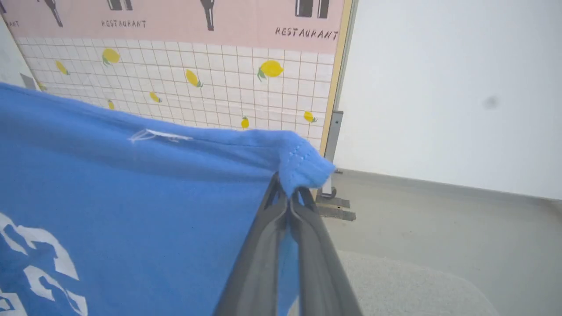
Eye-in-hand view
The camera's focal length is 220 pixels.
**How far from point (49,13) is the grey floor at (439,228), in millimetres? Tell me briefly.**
Measured point to point, the grey floor at (439,228) and point (49,13) are 1515mm apart.

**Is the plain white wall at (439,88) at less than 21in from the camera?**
Nope.

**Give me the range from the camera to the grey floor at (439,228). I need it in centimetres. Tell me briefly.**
Measured from the camera, the grey floor at (439,228) is 78cm away.

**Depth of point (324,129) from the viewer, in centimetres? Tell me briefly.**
Point (324,129) is at a depth of 68cm.

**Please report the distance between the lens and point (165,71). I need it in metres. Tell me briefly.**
The camera sees point (165,71) at a depth of 0.68m.

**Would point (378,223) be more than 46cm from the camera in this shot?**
Yep.

